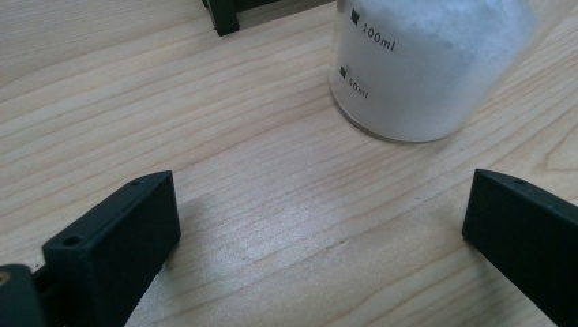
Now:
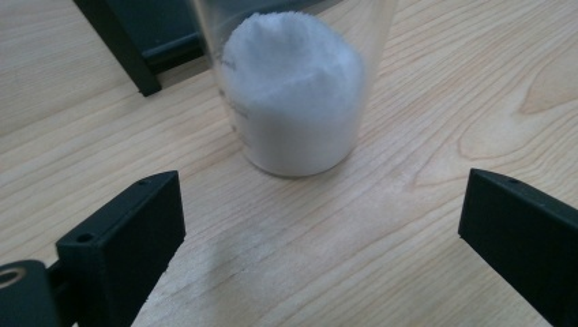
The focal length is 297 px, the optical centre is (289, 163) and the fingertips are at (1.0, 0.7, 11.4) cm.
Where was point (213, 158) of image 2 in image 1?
[301, 111]
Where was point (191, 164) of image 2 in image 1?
[276, 114]
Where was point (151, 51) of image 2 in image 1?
out of view
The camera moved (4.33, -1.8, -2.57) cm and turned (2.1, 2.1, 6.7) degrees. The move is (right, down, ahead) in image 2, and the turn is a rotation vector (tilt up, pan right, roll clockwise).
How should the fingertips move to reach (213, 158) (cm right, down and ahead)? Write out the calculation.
In image 1: (301, 111)
Lens distortion: small
Corrected for the turn = (301, 111) rotated by (-2.1, -2.1, -6.7) degrees = (285, 122)
Disparity in x = 285 - 213 = 72 px
Pixels from centre = 285 - 289 = -4 px
Depth = (focal length * move right - pixels from centre * move ahead) / disparity = (297 * 4.33 - (-4) * (-2.57)) / 72 = (1286.01 - 10.28) / 72 = 1275.73 / 72 = 17.7 cm
Right of the camera = (x - centre x) * depth / focal length = (213 - 289) * 17.7 / 297 = -4.5 cm
Down from the camera = (y - centre y) * depth / focal length = (158 - 163) * 17.7 / 297 = -0.3 cm
From the fingertips = (right, down, depth) - fingertips = (-4.5, -0.3, 17.7) - (1.0, 0.7, 11.4) = (-5.5, -1.0, 6.3) cm
Between the fingers? no
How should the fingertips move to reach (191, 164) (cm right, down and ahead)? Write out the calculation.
In image 1: (276, 114)
Lens distortion: small
Corrected for the turn = (276, 114) rotated by (-2.1, -2.1, -6.7) degrees = (260, 127)
Disparity in x = 260 - 191 = 69 px
Pixels from centre = 260 - 289 = -29 px
Depth = (focal length * move right - pixels from centre * move ahead) / disparity = (297 * 4.33 - (-29) * (-2.57)) / 69 = (1286.01 - 74.53) / 69 = 1211.48 / 69 = 17.6 cm
Right of the camera = (x - centre x) * depth / focal length = (191 - 289) * 17.6 / 297 = -5.8 cm
Down from the camera = (y - centre y) * depth / focal length = (164 - 163) * 17.6 / 297 = 0.1 cm
From the fingertips = (right, down, depth) - fingertips = (-5.8, 0.1, 17.6) - (1.0, 0.7, 11.4) = (-6.8, -0.6, 6.2) cm
Between the fingers? no
